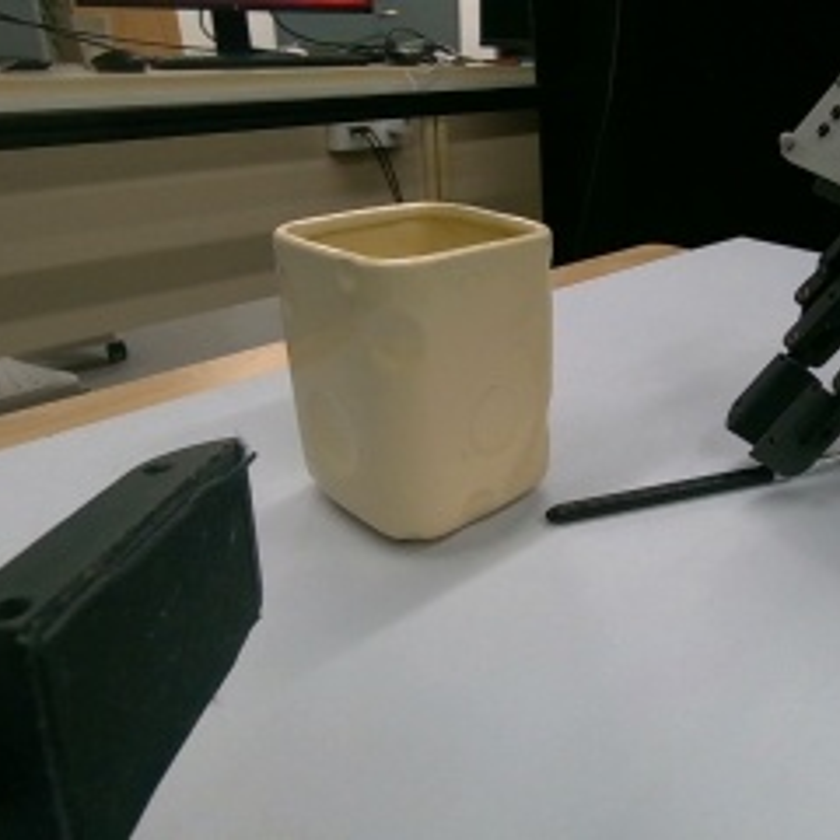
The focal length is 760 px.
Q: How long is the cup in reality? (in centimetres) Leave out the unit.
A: 13.6
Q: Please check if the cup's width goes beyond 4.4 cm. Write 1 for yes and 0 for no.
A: 1
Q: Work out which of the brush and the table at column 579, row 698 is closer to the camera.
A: table
